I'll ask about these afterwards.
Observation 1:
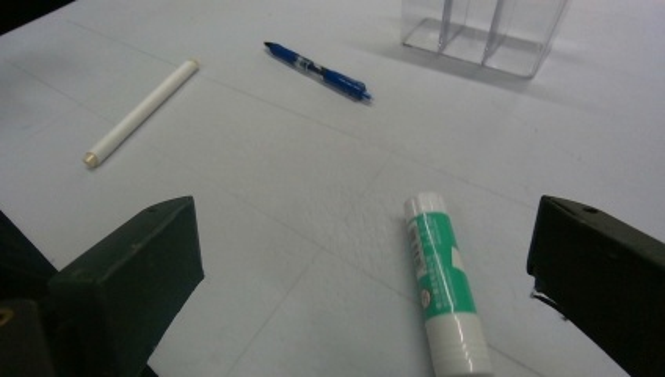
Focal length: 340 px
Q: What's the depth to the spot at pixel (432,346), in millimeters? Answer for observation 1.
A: I'd say 163 mm.
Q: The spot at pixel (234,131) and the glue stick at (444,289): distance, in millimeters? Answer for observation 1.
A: Around 213 mm.
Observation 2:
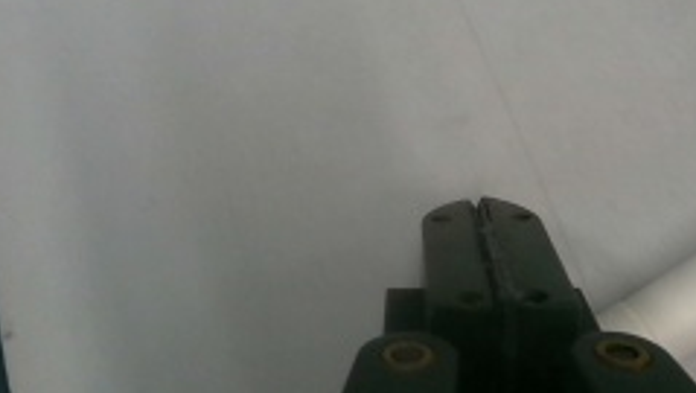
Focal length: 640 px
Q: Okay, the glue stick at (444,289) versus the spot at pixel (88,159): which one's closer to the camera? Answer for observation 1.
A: The nearer one is the glue stick at (444,289).
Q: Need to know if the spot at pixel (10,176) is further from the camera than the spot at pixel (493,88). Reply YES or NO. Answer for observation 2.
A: YES
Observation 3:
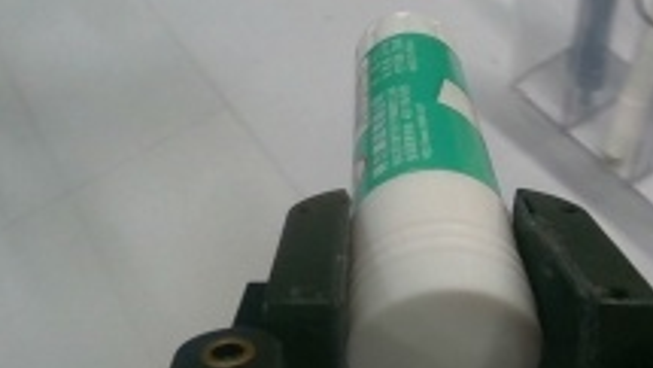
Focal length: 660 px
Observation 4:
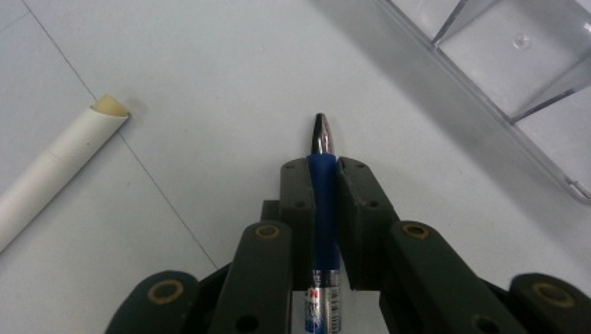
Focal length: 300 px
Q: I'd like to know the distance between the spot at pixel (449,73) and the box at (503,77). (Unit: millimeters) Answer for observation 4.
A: I'd say 21 mm.
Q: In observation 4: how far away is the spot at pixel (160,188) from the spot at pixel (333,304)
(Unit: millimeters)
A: Estimated: 76 mm.
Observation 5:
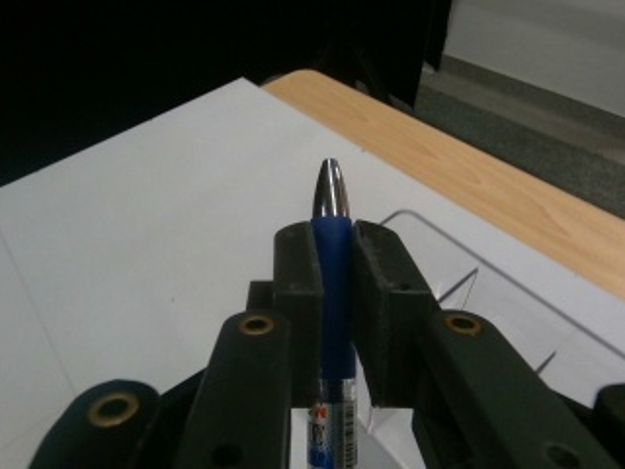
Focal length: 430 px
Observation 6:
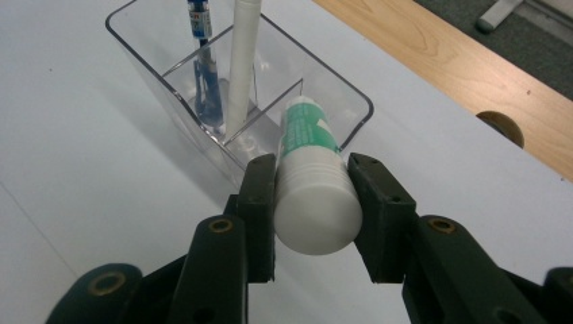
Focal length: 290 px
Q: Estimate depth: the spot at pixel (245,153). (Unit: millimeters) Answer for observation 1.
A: About 276 mm.
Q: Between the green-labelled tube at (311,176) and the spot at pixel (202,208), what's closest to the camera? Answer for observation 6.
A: The green-labelled tube at (311,176) is closer.
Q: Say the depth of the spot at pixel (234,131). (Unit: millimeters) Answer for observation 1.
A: Close to 294 mm.
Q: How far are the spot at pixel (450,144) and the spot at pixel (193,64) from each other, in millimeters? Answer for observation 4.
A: I get 107 mm.
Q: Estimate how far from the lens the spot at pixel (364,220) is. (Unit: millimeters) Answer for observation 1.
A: Around 226 mm.
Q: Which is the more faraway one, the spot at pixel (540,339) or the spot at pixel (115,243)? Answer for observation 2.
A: Probably the spot at pixel (115,243).
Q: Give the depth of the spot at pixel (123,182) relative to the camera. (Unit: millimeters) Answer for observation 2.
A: I'd say 136 mm.
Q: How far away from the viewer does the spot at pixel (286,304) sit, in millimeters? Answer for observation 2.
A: 121 mm from the camera.
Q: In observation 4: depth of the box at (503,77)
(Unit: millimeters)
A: It's roughly 118 mm from the lens.
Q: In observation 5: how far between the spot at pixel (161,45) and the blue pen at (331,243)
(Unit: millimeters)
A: About 1002 mm.
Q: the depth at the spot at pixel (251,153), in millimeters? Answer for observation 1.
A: It's about 275 mm away.
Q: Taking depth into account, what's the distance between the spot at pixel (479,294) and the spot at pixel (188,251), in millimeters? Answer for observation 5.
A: About 214 mm, straight-line.
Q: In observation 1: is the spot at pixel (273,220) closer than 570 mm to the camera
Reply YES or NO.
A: YES
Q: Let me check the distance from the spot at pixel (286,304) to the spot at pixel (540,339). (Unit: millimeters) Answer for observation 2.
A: Looks like 60 mm.
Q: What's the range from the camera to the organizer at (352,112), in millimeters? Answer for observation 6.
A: Roughly 148 mm from the viewpoint.
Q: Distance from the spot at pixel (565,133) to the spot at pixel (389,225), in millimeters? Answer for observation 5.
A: Looks like 1432 mm.
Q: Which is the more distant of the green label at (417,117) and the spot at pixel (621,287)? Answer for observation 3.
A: The green label at (417,117), by depth.
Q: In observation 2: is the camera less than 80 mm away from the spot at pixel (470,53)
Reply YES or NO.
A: NO
